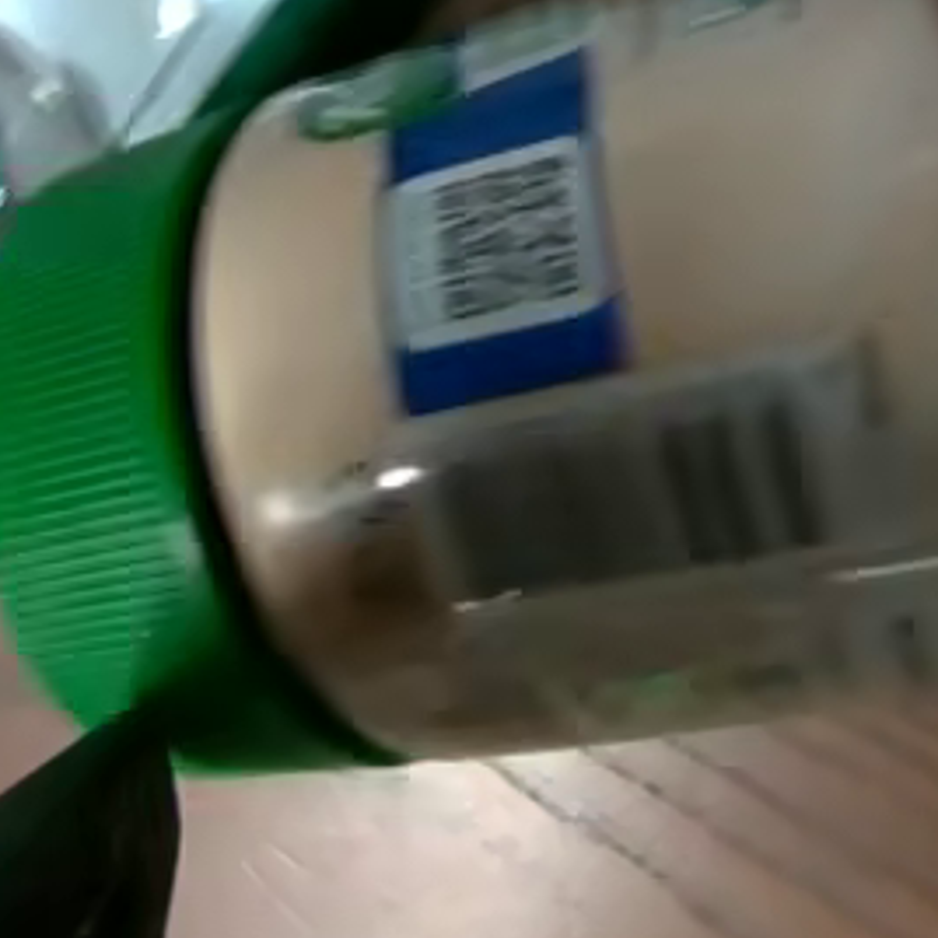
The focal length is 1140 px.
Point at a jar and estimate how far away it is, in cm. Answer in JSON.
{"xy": [526, 421], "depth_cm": 7.6}
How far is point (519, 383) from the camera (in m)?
0.076
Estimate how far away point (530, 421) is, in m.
0.076
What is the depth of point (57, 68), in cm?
12.0
